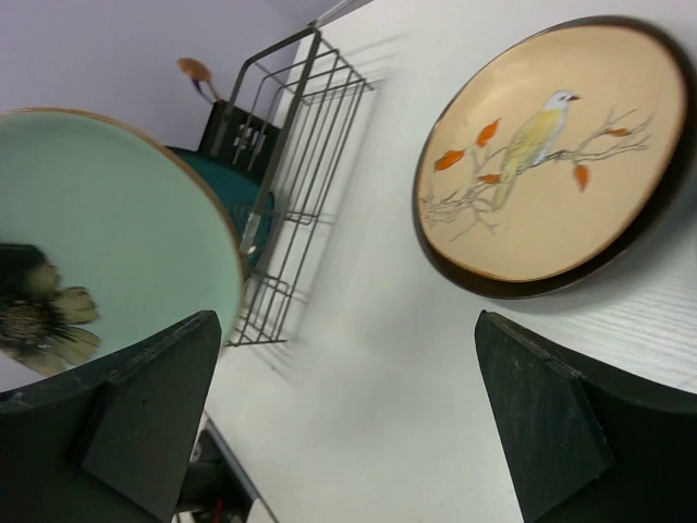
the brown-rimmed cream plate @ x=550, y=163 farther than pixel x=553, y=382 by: 226 mm.
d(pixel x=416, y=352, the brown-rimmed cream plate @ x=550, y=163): 194 mm.
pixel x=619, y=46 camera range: 286 mm.
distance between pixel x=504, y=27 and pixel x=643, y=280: 287 mm.
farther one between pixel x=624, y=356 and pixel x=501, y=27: Pixel x=501, y=27.
